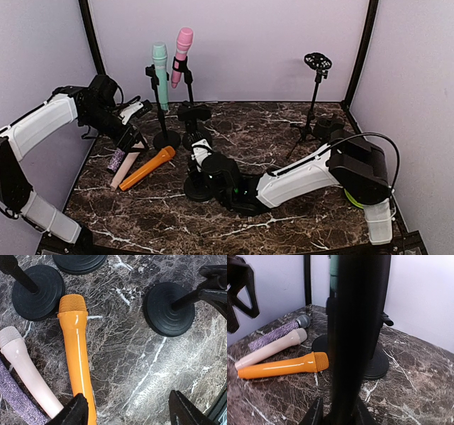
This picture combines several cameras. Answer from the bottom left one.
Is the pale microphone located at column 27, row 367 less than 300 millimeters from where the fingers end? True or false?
true

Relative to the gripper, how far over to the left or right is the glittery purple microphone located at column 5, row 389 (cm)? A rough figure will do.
left: 21 centimeters

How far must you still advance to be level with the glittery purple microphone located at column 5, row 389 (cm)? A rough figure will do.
5 centimeters

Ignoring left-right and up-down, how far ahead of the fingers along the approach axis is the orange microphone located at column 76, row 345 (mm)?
122 millimeters

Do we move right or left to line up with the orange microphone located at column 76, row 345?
left

